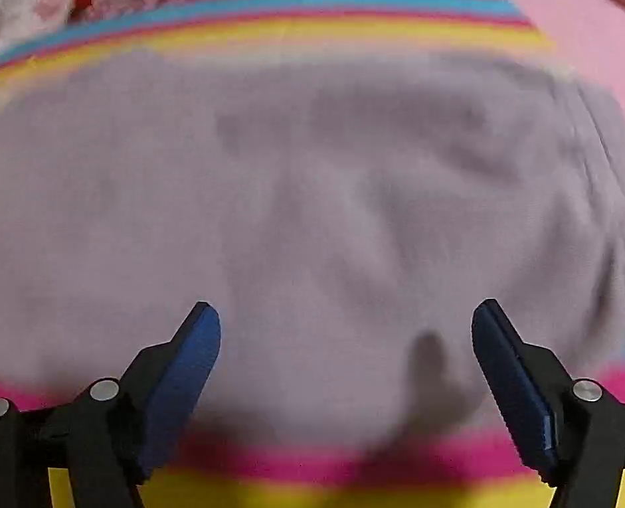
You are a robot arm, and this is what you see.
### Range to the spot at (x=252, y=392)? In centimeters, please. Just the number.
15.6

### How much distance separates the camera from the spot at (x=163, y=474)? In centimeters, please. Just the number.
14.0

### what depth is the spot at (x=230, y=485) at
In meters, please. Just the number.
0.137

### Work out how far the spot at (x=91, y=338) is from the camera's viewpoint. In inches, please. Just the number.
6.9

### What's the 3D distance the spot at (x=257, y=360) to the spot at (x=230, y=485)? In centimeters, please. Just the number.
5.3

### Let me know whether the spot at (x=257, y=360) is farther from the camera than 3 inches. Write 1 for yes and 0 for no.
1

